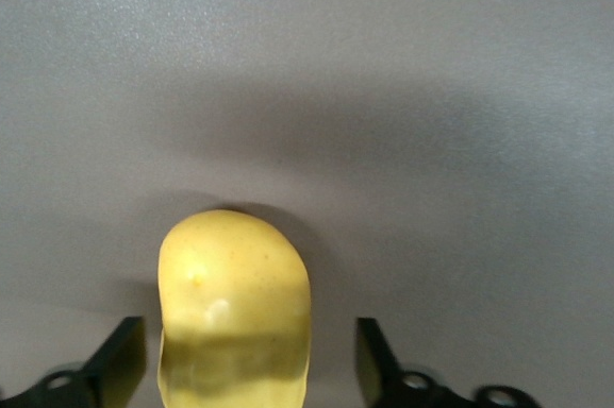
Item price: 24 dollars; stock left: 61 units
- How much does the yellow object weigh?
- I can't tell its weight from a photo.
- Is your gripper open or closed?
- It's open.
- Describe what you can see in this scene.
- A smooth, rounded yellow object that looks like a potato sits on a plain grey surface. Two black gripper fingers are at the bottom of the view, one on either side of it. Soft shadows fall across the surface and the object.
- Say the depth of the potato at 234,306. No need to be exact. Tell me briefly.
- Depth: 12 centimeters.
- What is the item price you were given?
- 24 dollars
